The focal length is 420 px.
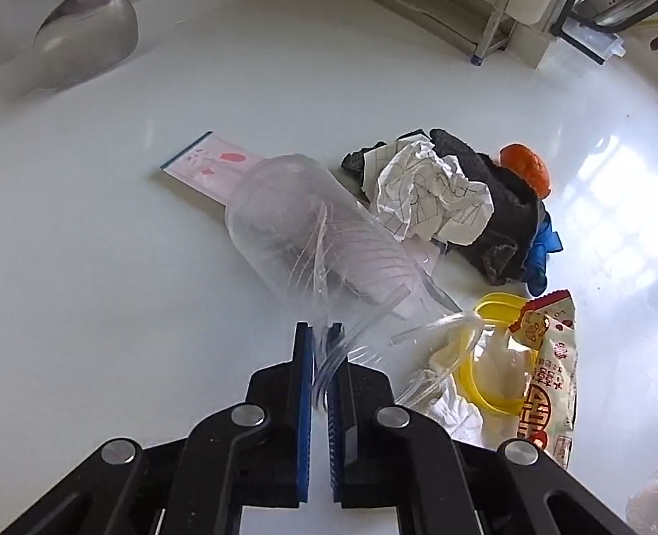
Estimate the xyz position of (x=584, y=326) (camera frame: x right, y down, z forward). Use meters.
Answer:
(0.185, 0.046, 0.258)

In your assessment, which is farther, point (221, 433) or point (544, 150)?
point (544, 150)

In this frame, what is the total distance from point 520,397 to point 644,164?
1.158 ft

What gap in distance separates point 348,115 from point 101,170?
0.643ft

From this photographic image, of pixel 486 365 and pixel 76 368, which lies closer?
pixel 76 368

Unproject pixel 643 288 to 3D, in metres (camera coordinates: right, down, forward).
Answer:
(0.273, 0.025, 0.284)

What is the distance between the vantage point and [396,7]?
0.41m

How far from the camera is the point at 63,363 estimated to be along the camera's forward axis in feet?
0.64

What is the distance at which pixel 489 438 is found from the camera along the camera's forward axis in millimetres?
210

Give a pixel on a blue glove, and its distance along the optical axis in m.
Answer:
[545,249], 0.256 m

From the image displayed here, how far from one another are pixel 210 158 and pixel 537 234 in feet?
0.76

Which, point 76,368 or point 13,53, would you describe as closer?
point 76,368

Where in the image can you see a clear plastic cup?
[313,235]

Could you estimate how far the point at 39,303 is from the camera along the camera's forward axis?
207 millimetres

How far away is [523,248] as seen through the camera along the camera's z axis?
24.3 centimetres

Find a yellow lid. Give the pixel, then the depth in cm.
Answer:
(488,367), 22.4 cm

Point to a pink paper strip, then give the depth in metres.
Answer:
[212,168], 0.271 metres

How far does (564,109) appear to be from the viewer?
383mm

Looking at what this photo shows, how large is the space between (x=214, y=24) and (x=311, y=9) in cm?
11.3

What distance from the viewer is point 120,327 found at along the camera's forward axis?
21.2 centimetres

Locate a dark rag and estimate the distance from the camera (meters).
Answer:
[505,212], 0.241 meters

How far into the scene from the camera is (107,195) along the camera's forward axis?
248 mm

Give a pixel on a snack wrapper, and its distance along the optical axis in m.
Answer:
(545, 380), 0.192 m
